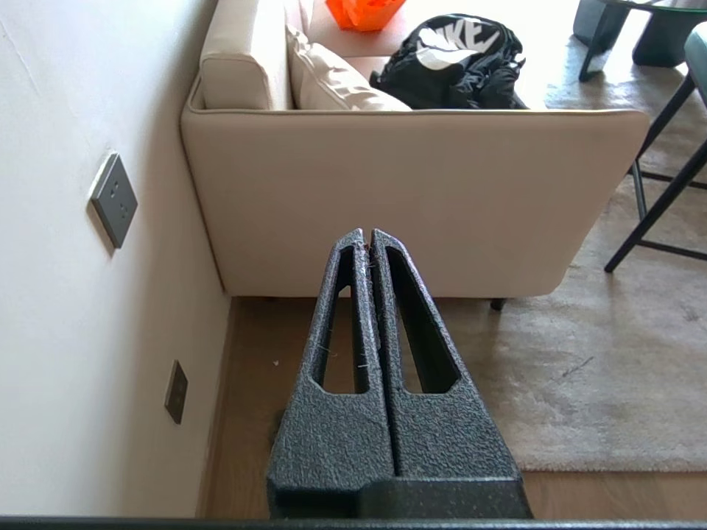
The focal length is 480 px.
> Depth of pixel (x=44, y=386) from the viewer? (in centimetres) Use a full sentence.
The depth of pixel (x=44, y=386) is 42.0 centimetres.
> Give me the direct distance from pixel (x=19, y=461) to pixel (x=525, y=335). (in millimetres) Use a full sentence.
As the crow flies, pixel (x=19, y=461) to pixel (x=525, y=335) is 1226 millimetres.
